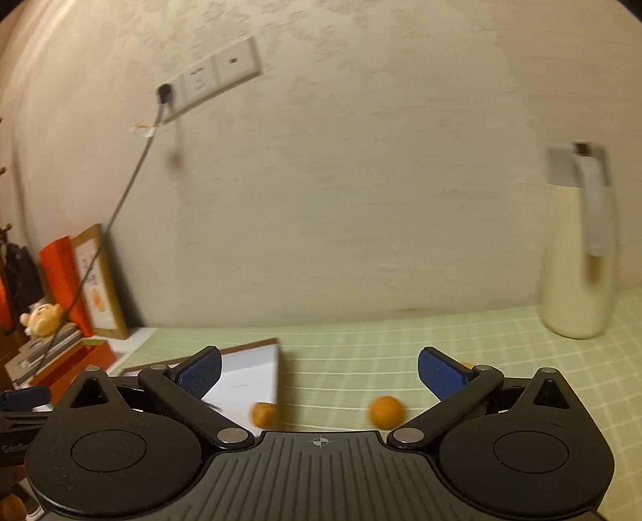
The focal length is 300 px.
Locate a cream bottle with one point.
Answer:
(578, 256)

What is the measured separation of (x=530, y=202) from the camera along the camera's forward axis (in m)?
0.39

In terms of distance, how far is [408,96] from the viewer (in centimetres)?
38.7

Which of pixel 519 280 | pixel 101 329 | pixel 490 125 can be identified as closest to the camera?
pixel 490 125

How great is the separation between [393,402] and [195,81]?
64.1cm

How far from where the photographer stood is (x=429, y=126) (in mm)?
398

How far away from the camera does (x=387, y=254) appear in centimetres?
50.1

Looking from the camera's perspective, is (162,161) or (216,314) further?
(216,314)

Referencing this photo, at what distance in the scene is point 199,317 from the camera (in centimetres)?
70.4

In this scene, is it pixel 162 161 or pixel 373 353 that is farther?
pixel 162 161

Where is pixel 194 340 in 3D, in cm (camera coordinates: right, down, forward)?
(-27.9, 14.4, 61.6)

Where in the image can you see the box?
(275, 353)

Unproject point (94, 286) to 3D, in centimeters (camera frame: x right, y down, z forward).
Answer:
(-70.6, 3.3, 74.5)

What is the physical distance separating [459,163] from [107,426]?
1.605 ft

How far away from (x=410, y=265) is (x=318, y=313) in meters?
0.20

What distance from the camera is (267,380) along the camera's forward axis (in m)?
0.44

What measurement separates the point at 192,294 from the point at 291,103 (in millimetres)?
487

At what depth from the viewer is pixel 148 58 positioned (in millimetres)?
472

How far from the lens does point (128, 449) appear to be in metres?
0.04
